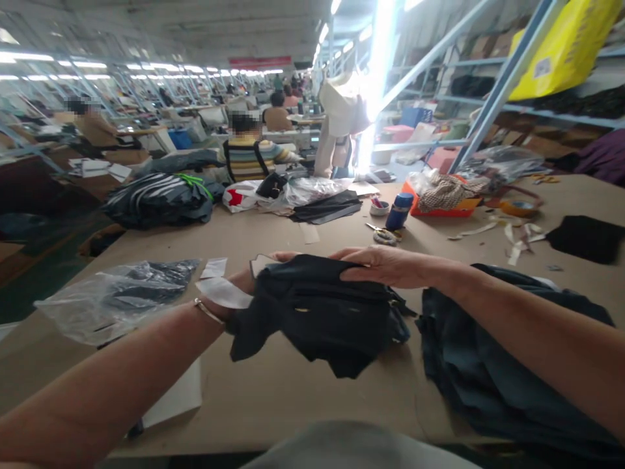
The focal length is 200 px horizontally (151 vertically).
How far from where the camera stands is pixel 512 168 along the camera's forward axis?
1.05m

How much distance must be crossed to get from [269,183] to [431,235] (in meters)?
0.78

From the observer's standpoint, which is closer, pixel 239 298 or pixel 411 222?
pixel 239 298

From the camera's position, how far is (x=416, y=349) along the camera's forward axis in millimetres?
472

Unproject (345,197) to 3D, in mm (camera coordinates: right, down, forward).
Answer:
(173, -251, 1056)

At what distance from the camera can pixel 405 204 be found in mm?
755

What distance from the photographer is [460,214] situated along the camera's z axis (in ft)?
2.90

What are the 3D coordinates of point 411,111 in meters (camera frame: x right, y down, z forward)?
(0.914, -1.509, 1.892)

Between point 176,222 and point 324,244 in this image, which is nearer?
point 324,244

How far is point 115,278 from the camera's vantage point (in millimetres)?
565

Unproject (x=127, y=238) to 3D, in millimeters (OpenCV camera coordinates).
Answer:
(-816, 27, 928)

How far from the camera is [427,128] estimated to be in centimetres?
172.4

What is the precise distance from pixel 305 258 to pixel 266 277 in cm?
4.4

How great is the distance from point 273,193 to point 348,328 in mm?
886

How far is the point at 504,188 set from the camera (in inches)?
44.42

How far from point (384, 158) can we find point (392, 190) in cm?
63.2

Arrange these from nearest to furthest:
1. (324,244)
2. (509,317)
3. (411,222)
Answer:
1. (509,317)
2. (324,244)
3. (411,222)

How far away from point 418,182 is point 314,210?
19.49 inches

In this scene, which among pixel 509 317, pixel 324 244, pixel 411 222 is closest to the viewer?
pixel 509 317

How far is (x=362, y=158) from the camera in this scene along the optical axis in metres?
1.16

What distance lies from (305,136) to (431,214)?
145.9cm

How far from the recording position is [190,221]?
3.180 feet
